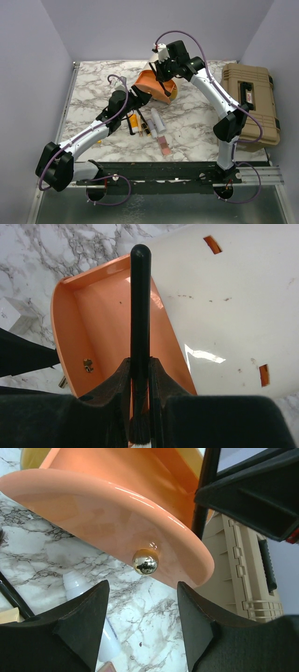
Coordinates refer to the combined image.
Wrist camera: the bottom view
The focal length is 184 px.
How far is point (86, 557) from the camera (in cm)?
34.4
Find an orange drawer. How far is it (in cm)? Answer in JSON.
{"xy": [93, 509], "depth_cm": 11.8}
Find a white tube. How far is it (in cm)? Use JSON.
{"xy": [77, 583], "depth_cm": 28.2}
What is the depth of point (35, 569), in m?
0.275
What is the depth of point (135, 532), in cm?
13.3
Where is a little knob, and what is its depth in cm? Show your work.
Position in the image: (145, 562)
Edge pixels: (132, 562), (158, 562)
Size in the image = 158 - 132 = 26 px
Real size ≈ 2.2 cm
Depth = focal length · real size / size in the image = 184 · 2.2 / 26 = 15.6 cm
